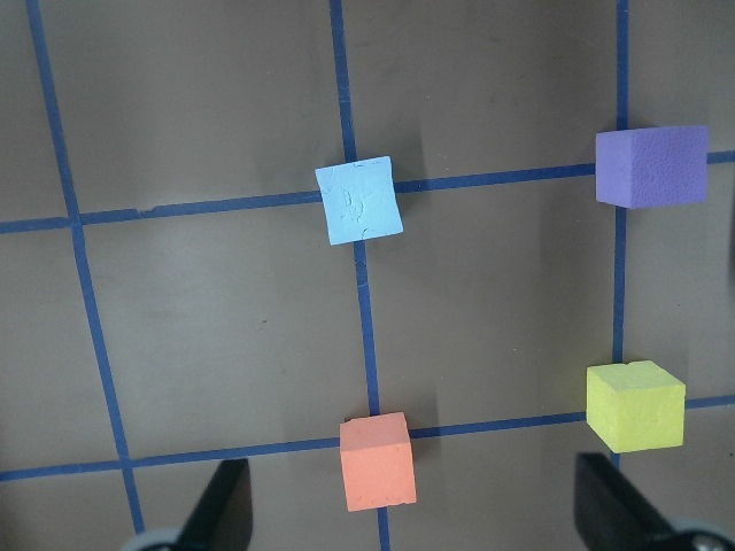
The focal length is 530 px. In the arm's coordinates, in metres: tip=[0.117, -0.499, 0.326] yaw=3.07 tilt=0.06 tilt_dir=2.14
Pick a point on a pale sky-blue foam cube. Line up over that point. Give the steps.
Pale sky-blue foam cube: at (358, 195)
Going straight down, the gripper lands at: (370, 281)
Gap right in the image ≈ -0.010 m
Gap up in the image ≈ 0.079 m
Image right, in the arm's axes = (cos(yaw), sin(yaw)) = (cos(3.07), sin(3.07)) = (-0.997, 0.072)
Image up, in the arm's axes = (-sin(yaw), cos(yaw)) = (-0.072, -0.997)
Move = gap right × image right + gap up × image up = -0.010 × (-0.997, 0.072) + 0.079 × (-0.072, -0.997) = (0.004, -0.079) m
Target = tip + move = (0.117, -0.499) + (0.004, -0.079) = (0.121, -0.578) m
Length of the move = √(0.004² + (-0.079)²) = 0.079 m
Lined up to begin with (within 0.02 m)? 0.079 ≥ 0.02, so no
